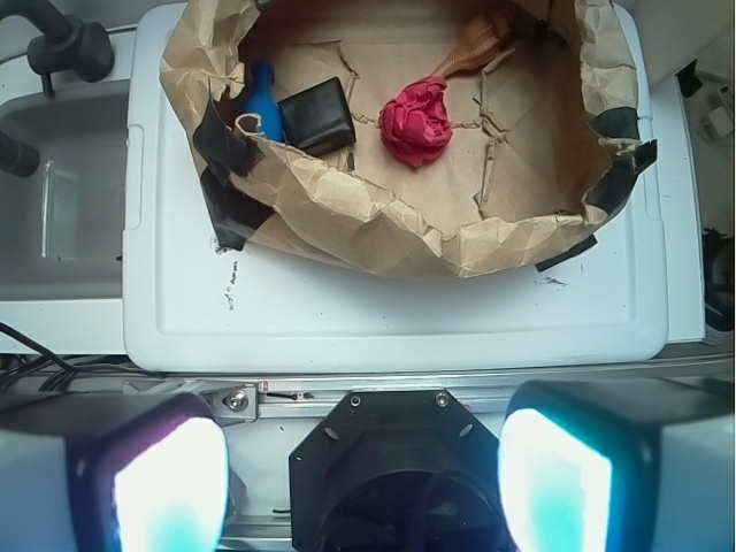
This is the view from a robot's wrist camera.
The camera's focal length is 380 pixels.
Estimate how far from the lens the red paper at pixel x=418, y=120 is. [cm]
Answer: 24.5 cm
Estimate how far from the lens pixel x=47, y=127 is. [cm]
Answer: 29.2 cm
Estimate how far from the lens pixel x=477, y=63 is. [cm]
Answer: 27.3 cm
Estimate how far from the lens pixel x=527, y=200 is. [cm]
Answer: 27.8 cm
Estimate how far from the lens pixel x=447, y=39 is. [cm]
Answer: 28.6 cm
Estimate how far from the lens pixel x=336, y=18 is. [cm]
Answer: 28.4 cm
